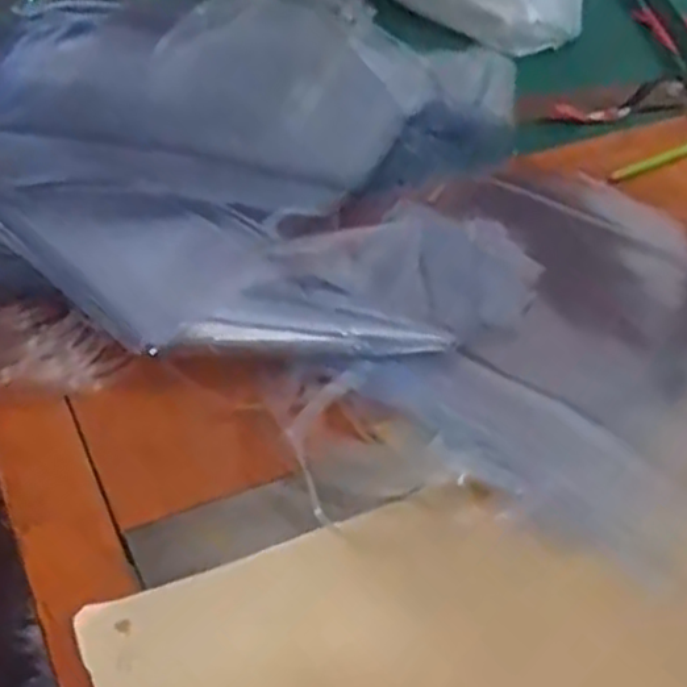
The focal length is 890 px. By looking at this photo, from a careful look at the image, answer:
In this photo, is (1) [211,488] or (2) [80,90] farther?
(2) [80,90]

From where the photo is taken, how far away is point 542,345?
565 millimetres

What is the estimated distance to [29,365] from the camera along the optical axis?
0.49 meters

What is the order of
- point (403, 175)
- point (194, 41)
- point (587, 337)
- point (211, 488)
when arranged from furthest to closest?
point (194, 41) > point (403, 175) > point (587, 337) > point (211, 488)

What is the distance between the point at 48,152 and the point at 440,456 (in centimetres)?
36.1

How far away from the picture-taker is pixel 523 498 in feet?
1.47

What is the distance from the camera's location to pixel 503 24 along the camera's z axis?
882 mm

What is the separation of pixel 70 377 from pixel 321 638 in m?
0.22

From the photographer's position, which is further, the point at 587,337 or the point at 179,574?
the point at 587,337

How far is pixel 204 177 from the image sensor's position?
65.1 centimetres

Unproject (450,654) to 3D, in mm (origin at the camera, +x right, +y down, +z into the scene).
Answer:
(51, 149, 415)

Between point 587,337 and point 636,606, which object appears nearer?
point 636,606

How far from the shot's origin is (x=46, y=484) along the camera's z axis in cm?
49.3

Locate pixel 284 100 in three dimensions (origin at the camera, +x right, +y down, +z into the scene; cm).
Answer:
(-4.7, -19.2, 72.5)

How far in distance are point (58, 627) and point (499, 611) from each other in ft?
0.71

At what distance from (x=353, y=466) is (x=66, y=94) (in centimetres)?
41.4

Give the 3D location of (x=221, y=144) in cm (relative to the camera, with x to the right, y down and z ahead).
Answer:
(-9.4, -15.2, 69.5)

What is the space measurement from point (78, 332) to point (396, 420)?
19.0 cm

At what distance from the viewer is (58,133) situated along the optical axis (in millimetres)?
664

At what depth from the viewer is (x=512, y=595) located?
1.397 ft

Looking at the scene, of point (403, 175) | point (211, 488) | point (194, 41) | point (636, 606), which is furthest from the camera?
point (194, 41)

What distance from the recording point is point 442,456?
48.2 centimetres

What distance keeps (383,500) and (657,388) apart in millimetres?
195
